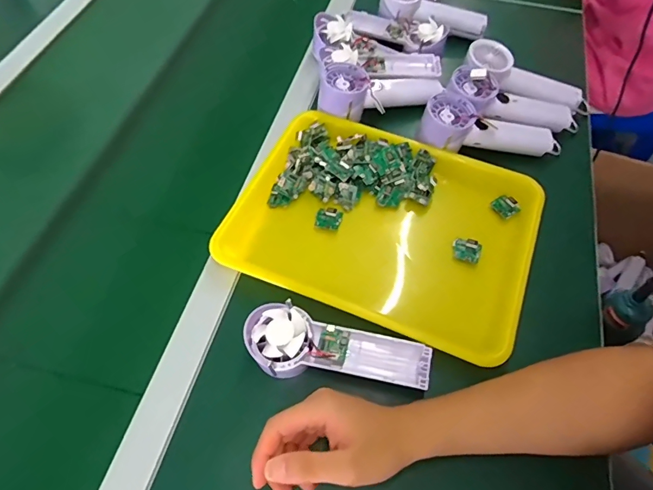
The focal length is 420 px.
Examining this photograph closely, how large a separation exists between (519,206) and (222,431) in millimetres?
411

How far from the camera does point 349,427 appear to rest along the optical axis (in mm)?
334

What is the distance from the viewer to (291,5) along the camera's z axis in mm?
899

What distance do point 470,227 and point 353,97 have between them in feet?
0.742

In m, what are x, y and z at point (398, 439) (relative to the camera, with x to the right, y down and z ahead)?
(0.059, 0.159, 0.343)

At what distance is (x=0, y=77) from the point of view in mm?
691

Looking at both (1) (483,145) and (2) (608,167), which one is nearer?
(1) (483,145)

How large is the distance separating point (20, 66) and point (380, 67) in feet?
1.864

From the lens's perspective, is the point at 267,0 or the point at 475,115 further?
the point at 267,0

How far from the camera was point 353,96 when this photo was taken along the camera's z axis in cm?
55.3

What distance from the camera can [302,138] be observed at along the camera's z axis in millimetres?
562

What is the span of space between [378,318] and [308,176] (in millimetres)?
200

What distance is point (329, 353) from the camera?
0.402 m

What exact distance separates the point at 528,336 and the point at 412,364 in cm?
32.1

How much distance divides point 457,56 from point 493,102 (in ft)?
0.575

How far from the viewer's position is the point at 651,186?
36.53 inches

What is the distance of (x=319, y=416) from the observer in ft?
1.100

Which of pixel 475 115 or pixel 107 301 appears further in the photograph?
pixel 107 301

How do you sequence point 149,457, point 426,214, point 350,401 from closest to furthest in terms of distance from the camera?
point 350,401
point 149,457
point 426,214

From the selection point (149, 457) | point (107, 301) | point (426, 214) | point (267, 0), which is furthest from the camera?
point (107, 301)

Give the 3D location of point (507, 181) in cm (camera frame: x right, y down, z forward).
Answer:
(22.3, -7.8, 50.7)

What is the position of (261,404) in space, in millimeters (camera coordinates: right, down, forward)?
(-62, 154, 416)

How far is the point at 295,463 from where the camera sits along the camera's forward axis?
0.313 m
